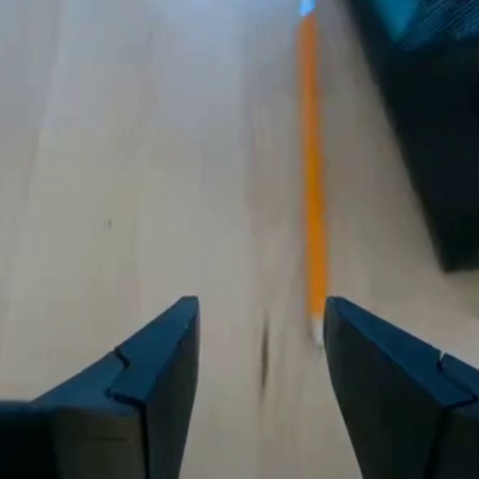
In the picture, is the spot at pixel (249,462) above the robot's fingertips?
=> No.
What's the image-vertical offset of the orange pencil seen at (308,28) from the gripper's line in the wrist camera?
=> Up 0.087 m.
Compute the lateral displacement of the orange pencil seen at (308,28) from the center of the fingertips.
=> Right 0.043 m.
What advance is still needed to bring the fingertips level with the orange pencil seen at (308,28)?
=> Approximately 0.172 m.
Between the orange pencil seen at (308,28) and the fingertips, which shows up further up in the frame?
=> The orange pencil seen at (308,28).
